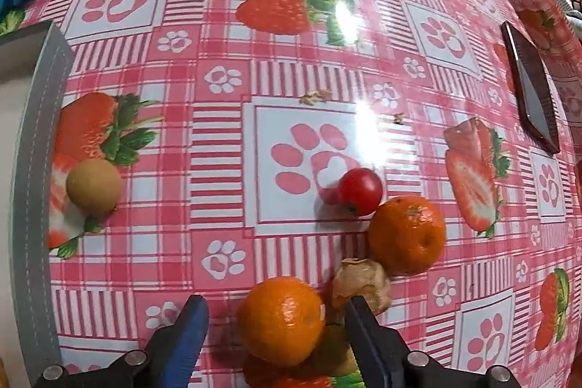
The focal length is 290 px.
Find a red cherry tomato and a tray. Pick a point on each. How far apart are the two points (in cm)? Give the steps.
Red cherry tomato: pixel (361, 191), depth ≈ 13.2 cm
Tray: pixel (34, 186), depth ≈ 10.4 cm
Difference across the image ≈ 15.4 cm
Depth difference = 13.2 − 10.4 = 2.8 cm
Total distance = √(difference across the image² + depth difference²) = √(15.4² + 2.8²) = 15.7 cm
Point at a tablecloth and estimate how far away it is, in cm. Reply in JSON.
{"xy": [225, 57], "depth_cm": 14.5}
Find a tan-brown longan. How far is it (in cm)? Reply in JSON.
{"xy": [94, 187], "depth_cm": 10.8}
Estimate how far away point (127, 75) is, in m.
0.134
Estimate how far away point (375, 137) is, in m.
0.157
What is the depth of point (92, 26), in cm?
13.1
